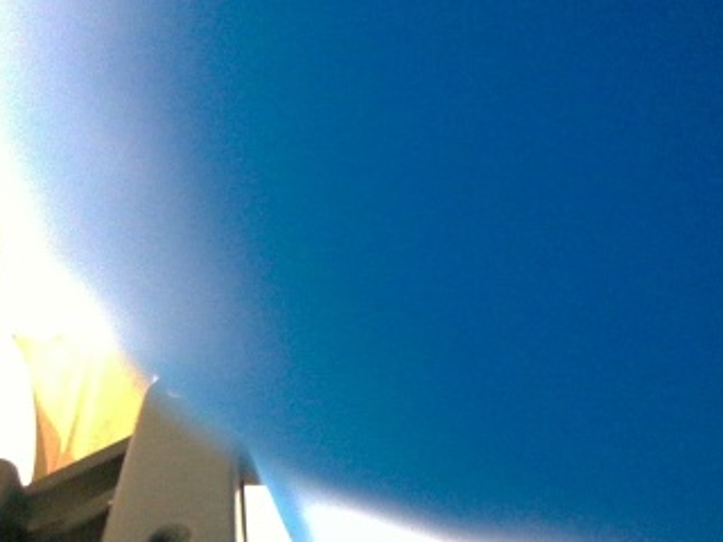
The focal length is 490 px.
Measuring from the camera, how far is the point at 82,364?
0.397 meters

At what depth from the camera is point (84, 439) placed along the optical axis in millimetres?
374

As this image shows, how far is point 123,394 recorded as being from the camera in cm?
39.3

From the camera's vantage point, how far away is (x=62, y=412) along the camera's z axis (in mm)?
376

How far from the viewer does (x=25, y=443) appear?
345 millimetres

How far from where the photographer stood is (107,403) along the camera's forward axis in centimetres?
38.7

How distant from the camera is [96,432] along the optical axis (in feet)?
1.236
